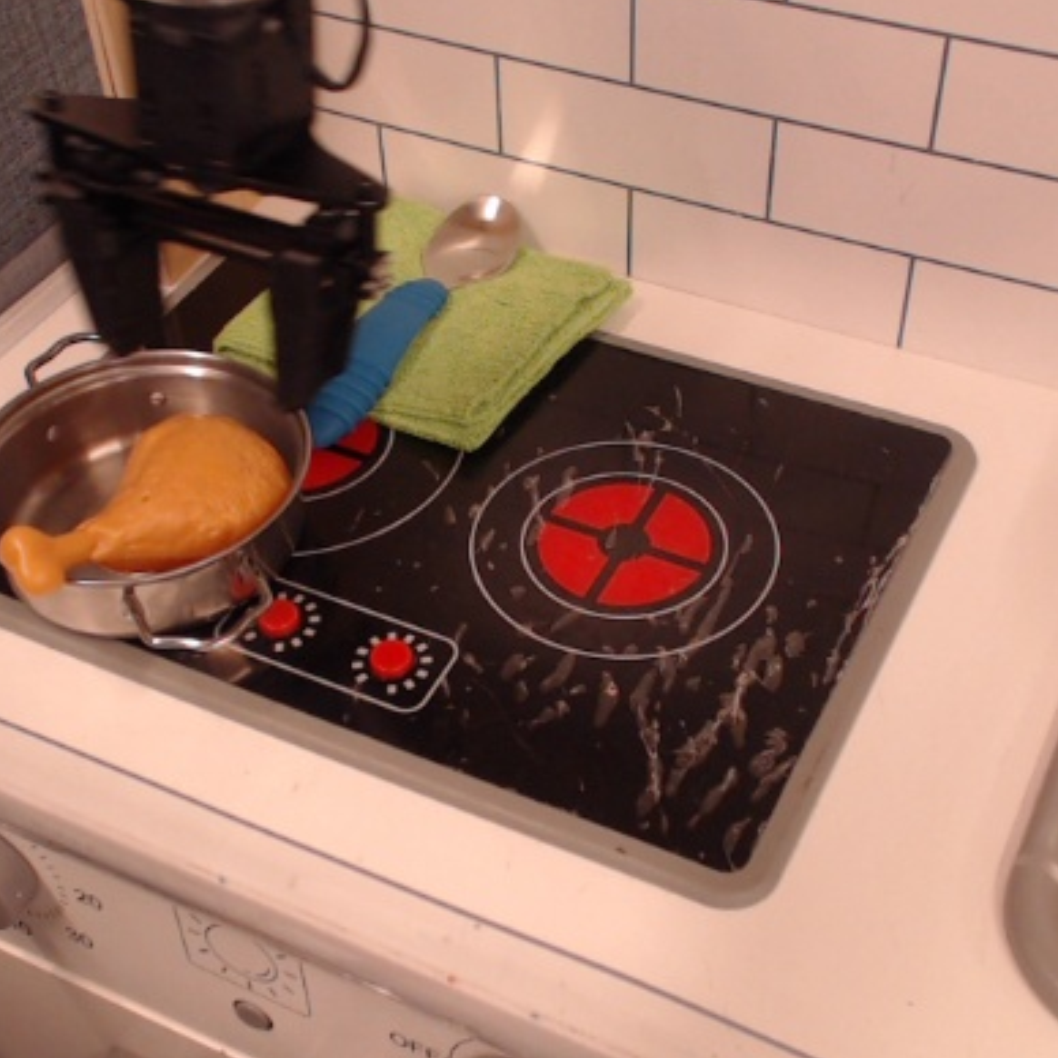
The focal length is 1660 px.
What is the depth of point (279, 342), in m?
0.435
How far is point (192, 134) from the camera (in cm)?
41.1
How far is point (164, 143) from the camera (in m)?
0.416
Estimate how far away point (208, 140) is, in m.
0.410
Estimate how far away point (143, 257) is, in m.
0.462
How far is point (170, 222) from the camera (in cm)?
43.8
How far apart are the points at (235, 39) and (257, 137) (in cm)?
2.9
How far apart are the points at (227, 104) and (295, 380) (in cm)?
7.4
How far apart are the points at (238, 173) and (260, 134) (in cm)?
1.4
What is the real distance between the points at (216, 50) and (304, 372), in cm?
8.5
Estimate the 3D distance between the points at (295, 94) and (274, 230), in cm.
3.6
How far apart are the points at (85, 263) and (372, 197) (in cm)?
8.8
